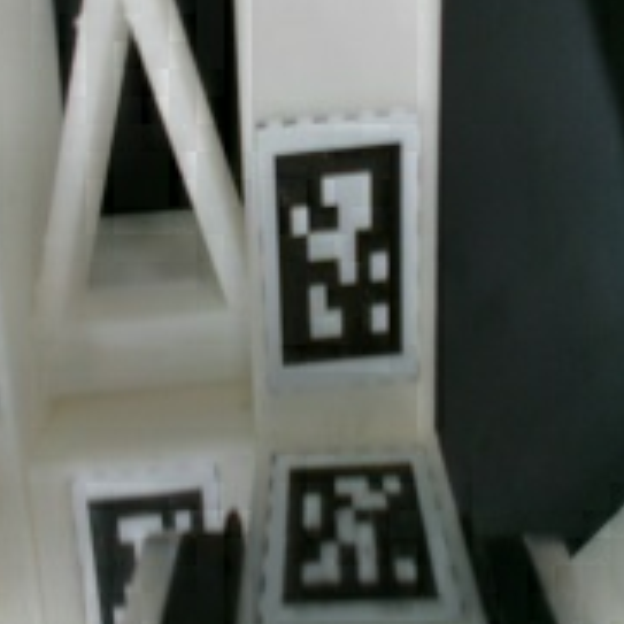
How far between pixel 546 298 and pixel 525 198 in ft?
0.076

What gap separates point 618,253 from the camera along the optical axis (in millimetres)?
193

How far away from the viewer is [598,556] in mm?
205

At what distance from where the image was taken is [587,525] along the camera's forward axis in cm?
21.6

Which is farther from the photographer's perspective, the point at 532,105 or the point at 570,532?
the point at 570,532

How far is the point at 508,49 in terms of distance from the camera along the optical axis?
177 mm

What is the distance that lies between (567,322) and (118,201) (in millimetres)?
159

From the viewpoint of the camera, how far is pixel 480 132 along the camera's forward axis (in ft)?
0.599

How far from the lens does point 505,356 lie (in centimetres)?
20.0

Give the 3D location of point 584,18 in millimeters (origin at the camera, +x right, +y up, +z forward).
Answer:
(88, 54, 176)

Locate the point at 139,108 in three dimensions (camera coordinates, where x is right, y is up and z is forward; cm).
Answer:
(-5.6, 3.7, 17.5)

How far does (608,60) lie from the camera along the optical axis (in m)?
0.179

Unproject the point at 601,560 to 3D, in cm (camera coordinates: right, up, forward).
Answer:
(10.7, -5.2, 20.4)

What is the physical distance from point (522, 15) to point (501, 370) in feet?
0.234

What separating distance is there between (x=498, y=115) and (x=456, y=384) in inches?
2.23

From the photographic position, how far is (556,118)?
0.182 metres

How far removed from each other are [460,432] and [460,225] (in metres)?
0.046

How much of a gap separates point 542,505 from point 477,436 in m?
0.032

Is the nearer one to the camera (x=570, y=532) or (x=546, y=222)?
(x=546, y=222)

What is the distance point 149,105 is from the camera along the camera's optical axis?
17.5cm
